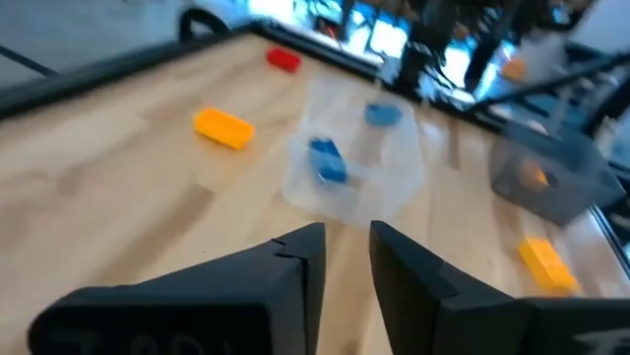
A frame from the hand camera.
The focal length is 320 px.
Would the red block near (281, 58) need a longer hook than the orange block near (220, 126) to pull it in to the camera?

yes

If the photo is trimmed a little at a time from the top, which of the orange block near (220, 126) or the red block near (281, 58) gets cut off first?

the red block

